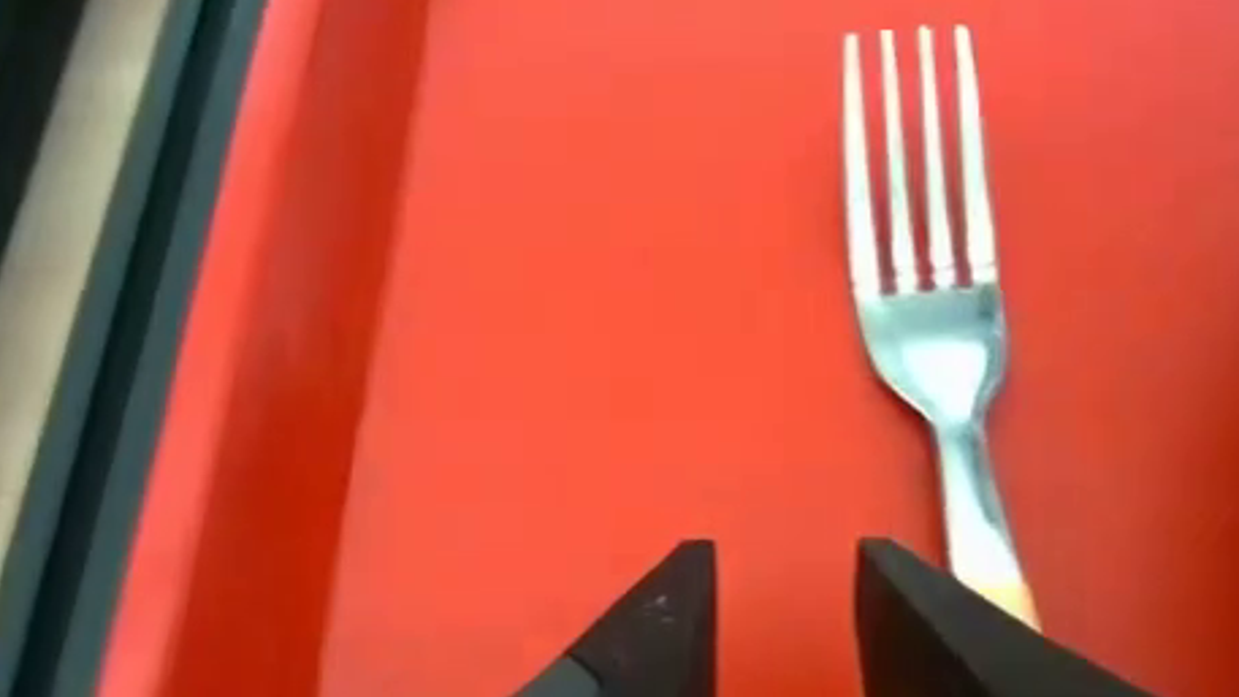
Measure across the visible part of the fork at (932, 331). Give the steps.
True span ≈ 2.3 cm
Edges: (866, 339), (1003, 324)
Span in pixels = √((1003 - 866)² + (339 - 324)²) = 138 px
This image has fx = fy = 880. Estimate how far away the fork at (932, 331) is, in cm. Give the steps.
Distance from the camera = focal length · true span / span in pixels = 880 · 2.3 / 138 = 14.7 cm
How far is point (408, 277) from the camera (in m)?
0.159
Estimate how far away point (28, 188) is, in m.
0.169
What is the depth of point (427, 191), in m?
0.165
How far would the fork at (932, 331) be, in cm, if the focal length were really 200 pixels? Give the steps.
Distance from the camera = focal length · true span / span in pixels = 200 · 2.3 / 138 = 3.3 cm
